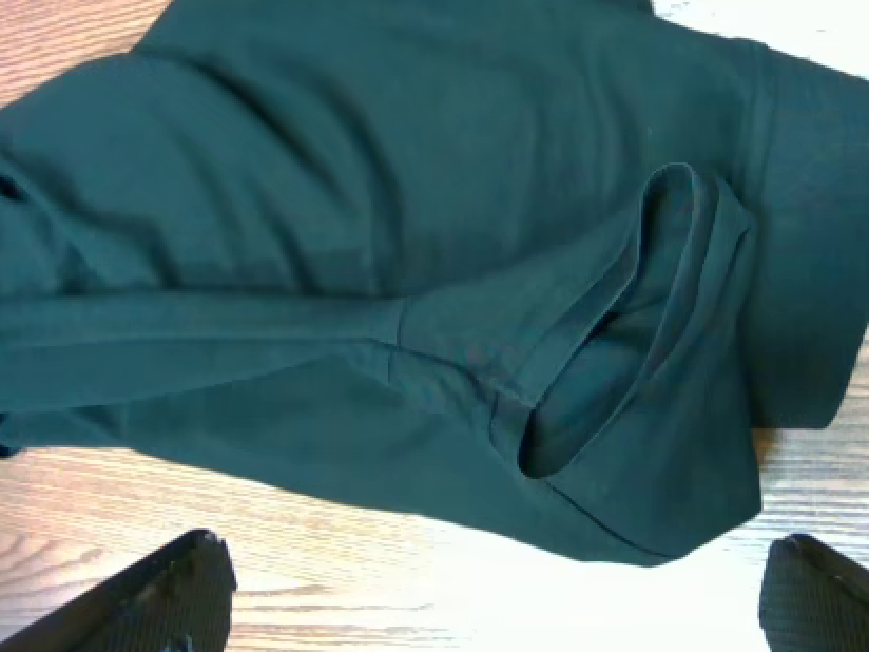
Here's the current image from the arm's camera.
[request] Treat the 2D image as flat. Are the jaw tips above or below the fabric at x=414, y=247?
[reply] below
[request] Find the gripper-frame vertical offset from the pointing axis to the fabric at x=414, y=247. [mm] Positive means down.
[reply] 36
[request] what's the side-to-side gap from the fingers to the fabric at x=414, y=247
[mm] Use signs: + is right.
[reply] -41
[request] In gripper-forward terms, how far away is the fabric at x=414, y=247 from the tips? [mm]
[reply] 245
